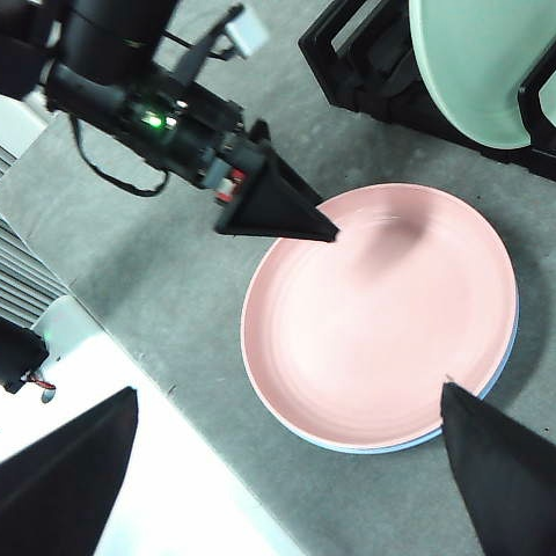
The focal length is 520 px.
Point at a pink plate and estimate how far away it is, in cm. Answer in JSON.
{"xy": [385, 326], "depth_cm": 38.3}
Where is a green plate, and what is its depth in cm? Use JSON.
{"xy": [489, 59], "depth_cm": 36.5}
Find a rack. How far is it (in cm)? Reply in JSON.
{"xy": [361, 52], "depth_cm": 46.5}
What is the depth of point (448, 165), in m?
0.436
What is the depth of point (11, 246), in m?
1.535
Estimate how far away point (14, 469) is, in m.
0.084
